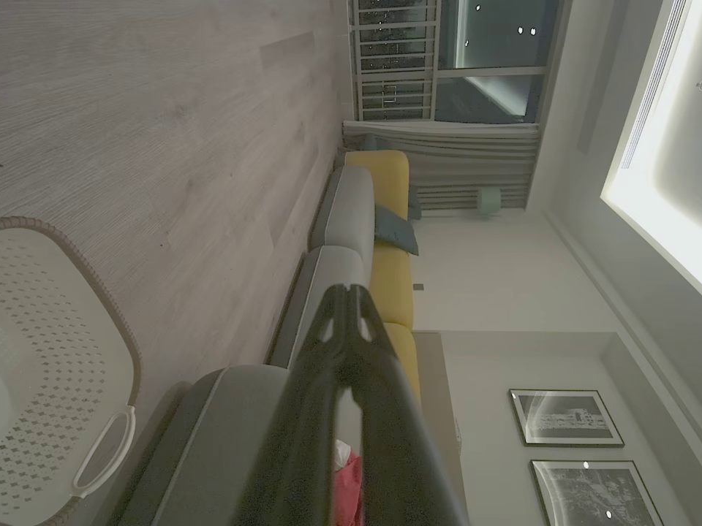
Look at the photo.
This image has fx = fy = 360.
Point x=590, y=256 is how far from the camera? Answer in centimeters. 373.0
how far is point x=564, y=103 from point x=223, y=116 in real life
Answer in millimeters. 4264
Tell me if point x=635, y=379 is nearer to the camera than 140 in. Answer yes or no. yes
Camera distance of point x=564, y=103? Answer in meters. 3.932
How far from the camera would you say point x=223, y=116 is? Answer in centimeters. 109.3
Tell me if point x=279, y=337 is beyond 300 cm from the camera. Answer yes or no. no
